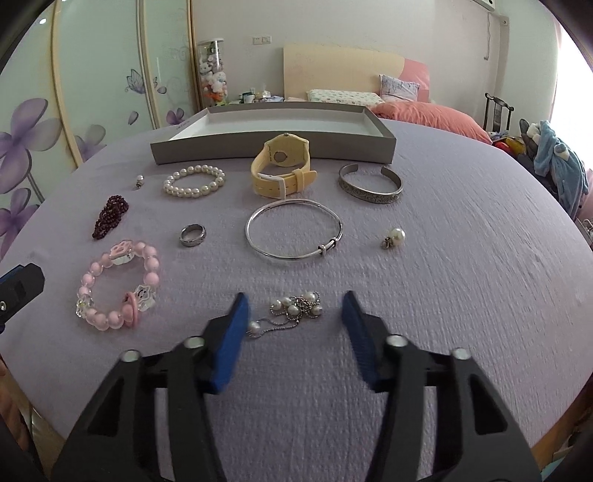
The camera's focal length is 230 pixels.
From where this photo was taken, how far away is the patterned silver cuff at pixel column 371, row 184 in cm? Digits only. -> 22.0
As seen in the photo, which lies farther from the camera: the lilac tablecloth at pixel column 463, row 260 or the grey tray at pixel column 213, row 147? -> grey tray
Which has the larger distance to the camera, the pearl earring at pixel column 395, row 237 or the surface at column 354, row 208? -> surface at column 354, row 208
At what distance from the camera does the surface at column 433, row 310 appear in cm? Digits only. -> 11.9
